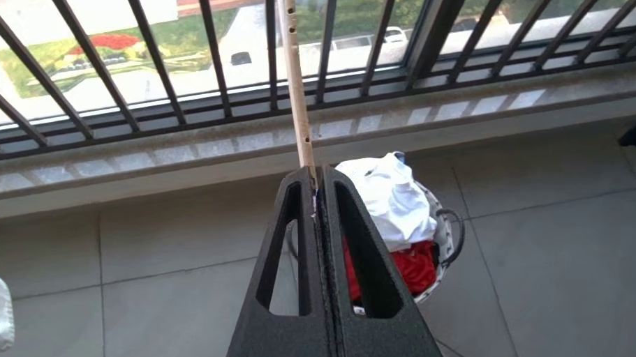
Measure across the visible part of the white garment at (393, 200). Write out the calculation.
True span: about 23.9 cm
Edges: (366, 158), (420, 241)
Span in the image = sqrt((420 - 366)^2 + (241 - 158)^2) = 99 px
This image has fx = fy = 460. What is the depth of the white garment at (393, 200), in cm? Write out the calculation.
Depth = focal length * true span / span in the image = 460 * 23.9 / 99 = 111.1 cm
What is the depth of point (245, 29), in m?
0.984
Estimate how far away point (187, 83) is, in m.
1.133
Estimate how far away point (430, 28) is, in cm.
105.7
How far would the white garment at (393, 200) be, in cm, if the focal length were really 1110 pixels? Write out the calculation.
Depth = focal length * true span / span in the image = 1110 * 23.9 / 99 = 268.0 cm
